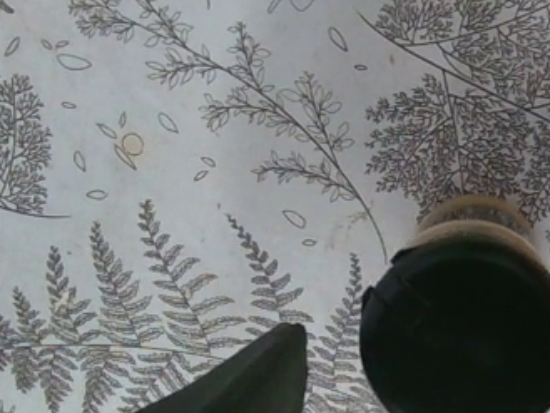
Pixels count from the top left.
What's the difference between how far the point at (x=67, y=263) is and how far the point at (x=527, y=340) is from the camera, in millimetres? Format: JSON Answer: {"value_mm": 141}
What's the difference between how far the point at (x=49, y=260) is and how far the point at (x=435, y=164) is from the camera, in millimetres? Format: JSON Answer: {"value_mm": 41}
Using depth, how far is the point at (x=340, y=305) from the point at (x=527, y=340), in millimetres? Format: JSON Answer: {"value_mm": 119}
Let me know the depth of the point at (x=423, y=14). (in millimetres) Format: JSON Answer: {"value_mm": 223}
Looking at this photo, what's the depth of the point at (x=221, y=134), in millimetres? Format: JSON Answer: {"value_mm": 246}
